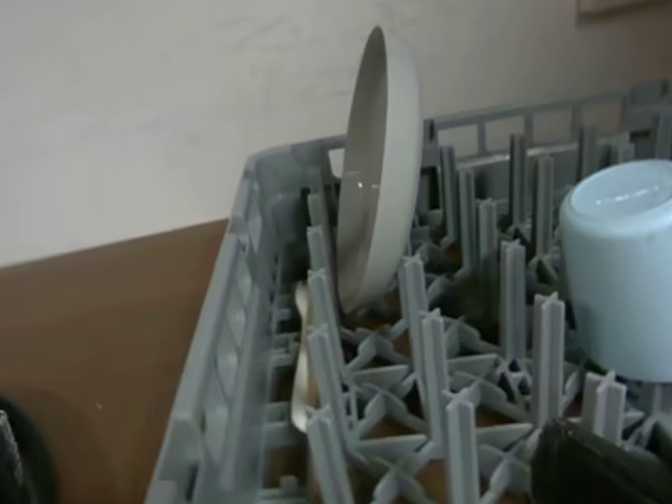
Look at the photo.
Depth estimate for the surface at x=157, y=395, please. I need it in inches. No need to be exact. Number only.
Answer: 15
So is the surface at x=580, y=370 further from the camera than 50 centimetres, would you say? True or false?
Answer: false
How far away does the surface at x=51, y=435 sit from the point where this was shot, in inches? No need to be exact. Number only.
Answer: 14
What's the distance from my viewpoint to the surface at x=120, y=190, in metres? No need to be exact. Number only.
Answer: 0.59
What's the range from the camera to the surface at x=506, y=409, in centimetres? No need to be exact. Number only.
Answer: 30
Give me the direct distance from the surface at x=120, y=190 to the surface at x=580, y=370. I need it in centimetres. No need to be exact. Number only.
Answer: 49
